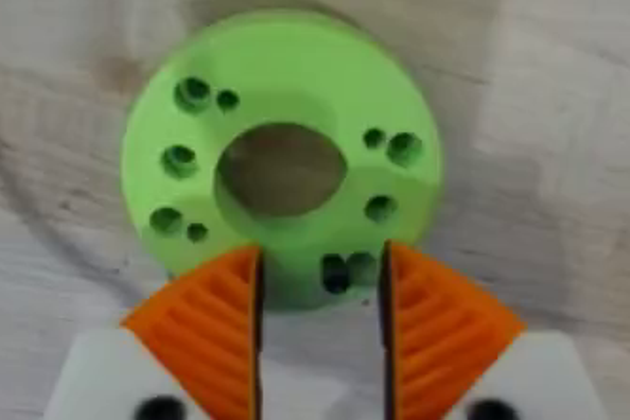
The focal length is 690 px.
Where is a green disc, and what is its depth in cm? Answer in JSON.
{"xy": [277, 67], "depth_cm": 17.5}
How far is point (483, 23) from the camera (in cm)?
19.2
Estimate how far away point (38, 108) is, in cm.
19.9
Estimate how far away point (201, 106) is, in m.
0.18
